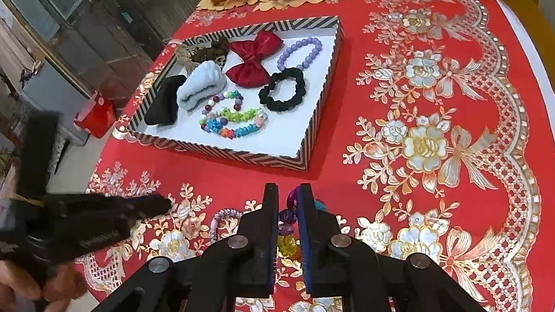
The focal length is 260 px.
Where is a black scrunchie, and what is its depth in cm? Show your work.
Position in the image: (291, 73)
Edge pixels: (259, 100), (304, 82)
Span in the image = sqrt((304 - 259)^2 + (100 - 82)^2) = 48 px
Actual span: about 6.3 cm
Depth = focal length * actual span / span in the image = 260 * 6.3 / 48 = 34.1 cm
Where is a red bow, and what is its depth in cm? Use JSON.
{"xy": [248, 74], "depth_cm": 37.3}
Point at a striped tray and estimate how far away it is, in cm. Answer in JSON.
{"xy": [308, 26], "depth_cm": 37.1}
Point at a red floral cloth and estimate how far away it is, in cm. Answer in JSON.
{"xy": [434, 154], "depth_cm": 22.3}
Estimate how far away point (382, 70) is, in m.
0.305
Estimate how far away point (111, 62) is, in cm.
152.2
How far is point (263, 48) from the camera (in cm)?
38.8
